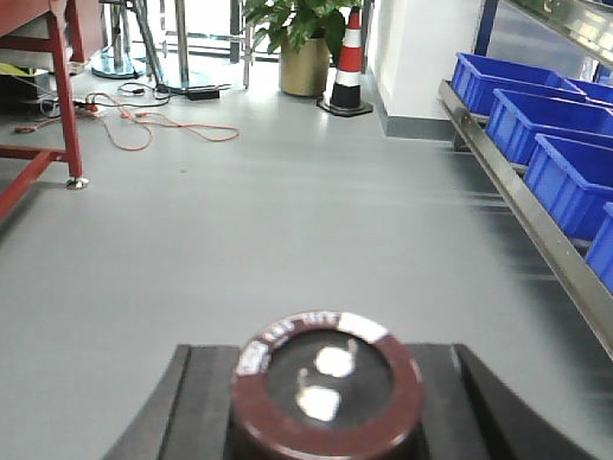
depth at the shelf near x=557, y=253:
1.57 m
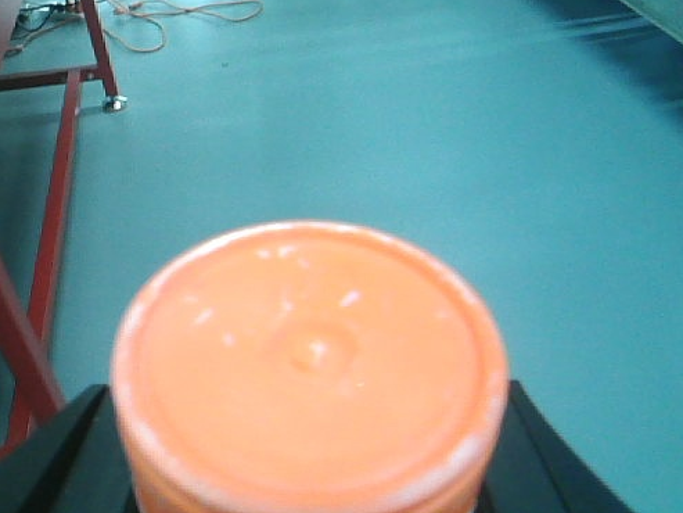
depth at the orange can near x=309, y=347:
0.09 m
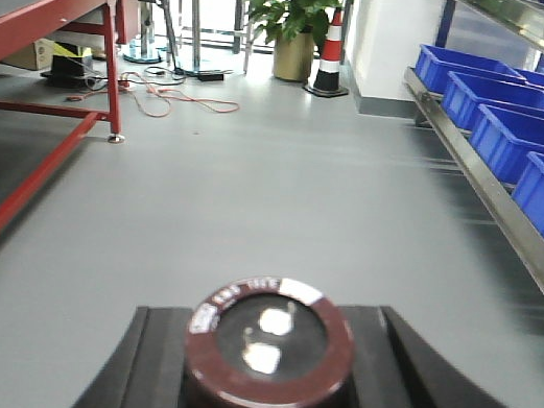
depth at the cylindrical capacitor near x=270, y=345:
0.09 m
